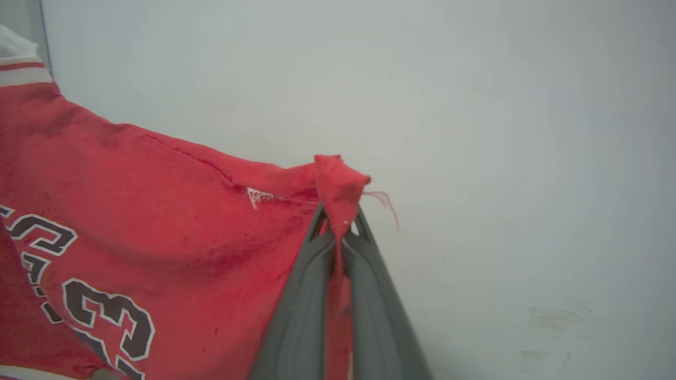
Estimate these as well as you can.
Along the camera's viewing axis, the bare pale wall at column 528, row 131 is 0.375 m out.
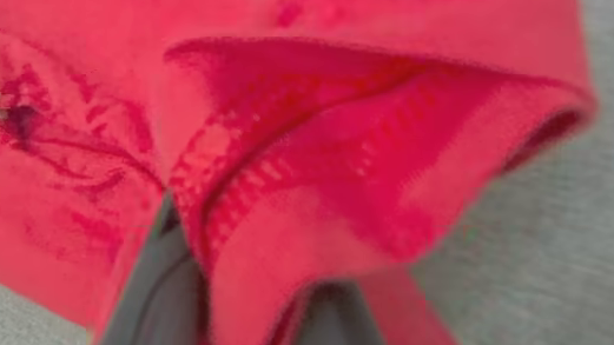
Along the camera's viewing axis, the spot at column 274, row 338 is 0.071 m out.
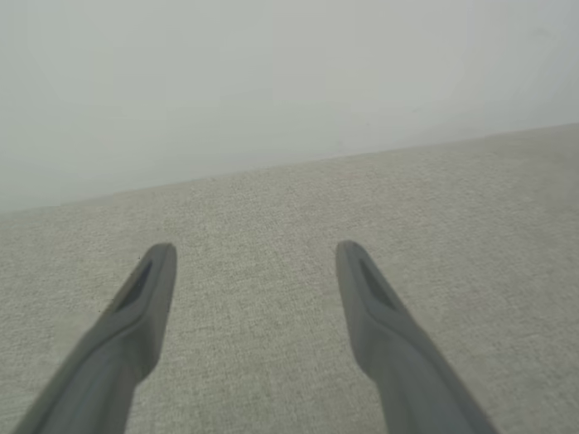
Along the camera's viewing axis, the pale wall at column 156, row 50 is 0.436 m out.
